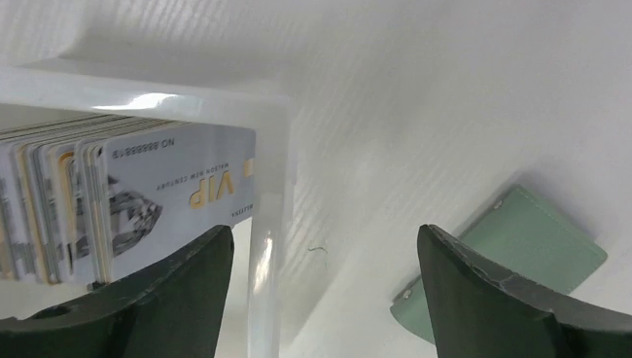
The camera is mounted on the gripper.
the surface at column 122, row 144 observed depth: 0.14 meters
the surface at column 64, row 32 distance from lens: 0.19 meters
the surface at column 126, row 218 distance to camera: 0.14 meters
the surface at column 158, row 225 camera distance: 0.16 meters
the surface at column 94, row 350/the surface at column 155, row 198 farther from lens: the surface at column 155, row 198
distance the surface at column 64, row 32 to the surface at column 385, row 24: 0.14 meters
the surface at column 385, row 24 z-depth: 0.19 meters
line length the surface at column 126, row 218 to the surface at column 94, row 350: 0.09 meters
